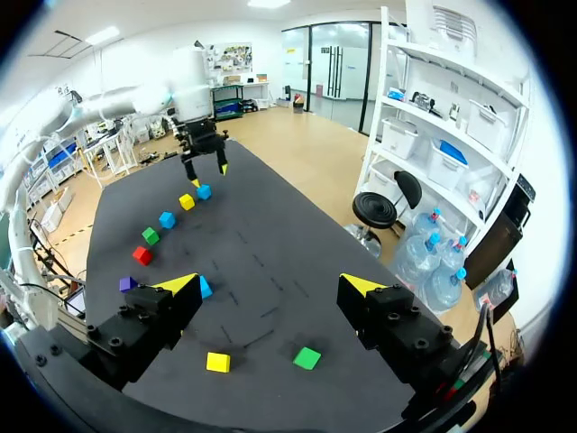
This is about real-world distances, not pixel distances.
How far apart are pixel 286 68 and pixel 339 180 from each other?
11.552 feet

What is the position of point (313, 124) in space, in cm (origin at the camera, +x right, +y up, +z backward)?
(69.7, 162.1, -328.2)

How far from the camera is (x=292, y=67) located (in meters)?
3.452

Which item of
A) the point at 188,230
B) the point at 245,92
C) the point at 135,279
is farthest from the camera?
the point at 245,92

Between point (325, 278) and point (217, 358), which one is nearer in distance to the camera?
point (217, 358)

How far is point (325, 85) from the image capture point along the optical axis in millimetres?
3104

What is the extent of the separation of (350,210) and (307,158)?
969 mm

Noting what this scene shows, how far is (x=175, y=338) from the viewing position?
0.062 metres

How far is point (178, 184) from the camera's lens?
588 millimetres

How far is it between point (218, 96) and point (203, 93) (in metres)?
3.843

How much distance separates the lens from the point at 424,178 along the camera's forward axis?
3.237ft

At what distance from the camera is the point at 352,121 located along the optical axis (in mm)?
3093

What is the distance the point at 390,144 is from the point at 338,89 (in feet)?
8.371

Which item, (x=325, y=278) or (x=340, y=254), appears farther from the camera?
(x=340, y=254)

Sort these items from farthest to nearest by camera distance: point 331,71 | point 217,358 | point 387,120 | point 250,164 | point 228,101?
point 228,101, point 331,71, point 387,120, point 250,164, point 217,358

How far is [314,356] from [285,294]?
13.2cm

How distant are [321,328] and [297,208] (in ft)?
1.011

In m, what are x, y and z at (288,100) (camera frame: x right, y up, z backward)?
(0.289, 2.674, -4.097)

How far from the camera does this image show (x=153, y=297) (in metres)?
0.062

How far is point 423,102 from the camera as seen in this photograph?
84.0 centimetres

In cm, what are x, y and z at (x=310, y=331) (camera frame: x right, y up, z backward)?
(5.9, -20.8, -27.5)

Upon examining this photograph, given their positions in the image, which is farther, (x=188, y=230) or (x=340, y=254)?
(x=188, y=230)

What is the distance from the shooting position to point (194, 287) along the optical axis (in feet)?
0.316
